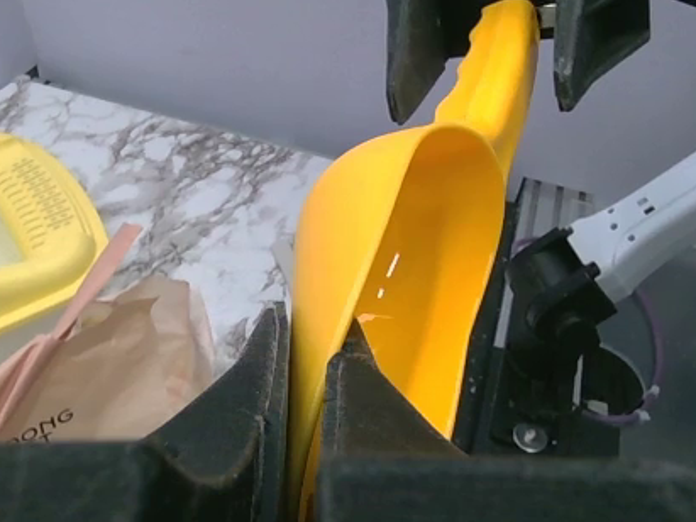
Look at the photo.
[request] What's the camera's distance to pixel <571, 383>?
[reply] 62.8 centimeters
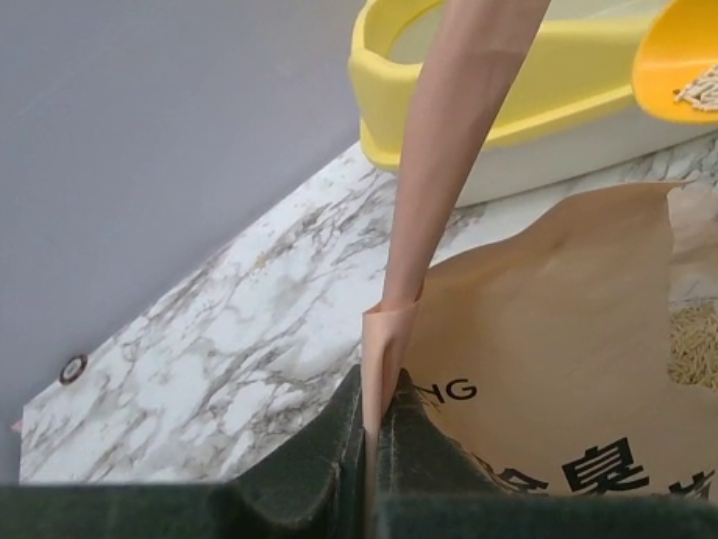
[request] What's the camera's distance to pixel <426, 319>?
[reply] 13.0 centimeters
